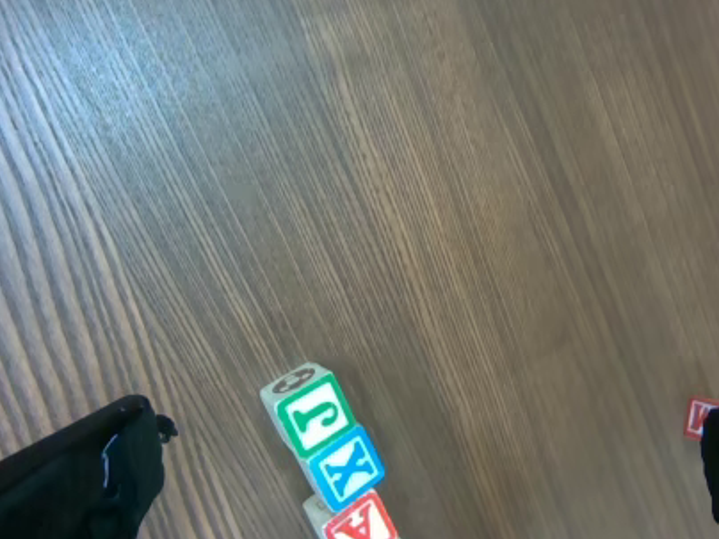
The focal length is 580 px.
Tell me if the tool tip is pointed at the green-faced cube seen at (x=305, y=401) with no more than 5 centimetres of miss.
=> Nope.
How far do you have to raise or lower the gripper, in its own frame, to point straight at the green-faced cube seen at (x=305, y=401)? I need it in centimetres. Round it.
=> 11 centimetres down.
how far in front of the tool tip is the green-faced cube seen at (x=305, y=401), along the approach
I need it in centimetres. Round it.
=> Roughly 13 centimetres.
